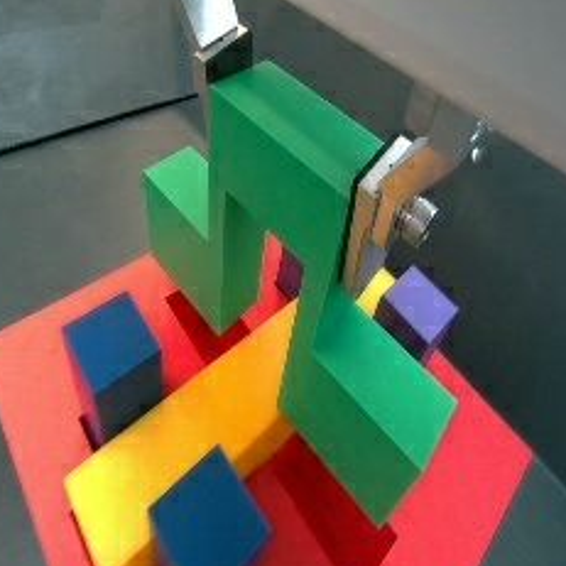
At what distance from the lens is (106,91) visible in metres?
0.42

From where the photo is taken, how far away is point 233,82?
0.437ft

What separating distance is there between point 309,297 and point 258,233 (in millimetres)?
53

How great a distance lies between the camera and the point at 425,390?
0.466 feet

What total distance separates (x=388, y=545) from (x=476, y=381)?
165 mm

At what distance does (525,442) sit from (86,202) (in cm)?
40.5

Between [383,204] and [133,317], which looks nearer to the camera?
[383,204]

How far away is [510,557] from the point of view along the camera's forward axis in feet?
0.82

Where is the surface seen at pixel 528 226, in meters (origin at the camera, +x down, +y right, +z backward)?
(-0.030, 0.176, -0.278)

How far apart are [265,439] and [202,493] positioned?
0.06 m

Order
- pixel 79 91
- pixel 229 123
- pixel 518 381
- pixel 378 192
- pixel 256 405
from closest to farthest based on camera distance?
pixel 378 192 → pixel 229 123 → pixel 256 405 → pixel 518 381 → pixel 79 91

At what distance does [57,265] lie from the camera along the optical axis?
12.08 inches

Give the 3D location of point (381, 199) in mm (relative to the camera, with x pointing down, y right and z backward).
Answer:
(-16, 25, -100)

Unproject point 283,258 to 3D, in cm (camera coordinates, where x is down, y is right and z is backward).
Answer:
(-1.2, 0.0, -25.5)

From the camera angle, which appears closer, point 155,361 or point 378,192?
point 378,192

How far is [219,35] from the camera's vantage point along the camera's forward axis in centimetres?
13.0

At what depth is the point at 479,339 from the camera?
1.026 feet

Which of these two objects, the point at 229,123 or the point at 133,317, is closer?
the point at 229,123

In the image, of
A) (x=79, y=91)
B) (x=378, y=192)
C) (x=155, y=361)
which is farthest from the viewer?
(x=79, y=91)

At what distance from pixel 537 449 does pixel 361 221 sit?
27.9 cm

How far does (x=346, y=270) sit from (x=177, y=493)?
0.262 feet

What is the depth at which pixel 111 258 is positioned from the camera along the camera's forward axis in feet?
1.06

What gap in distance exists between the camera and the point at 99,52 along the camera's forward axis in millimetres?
419
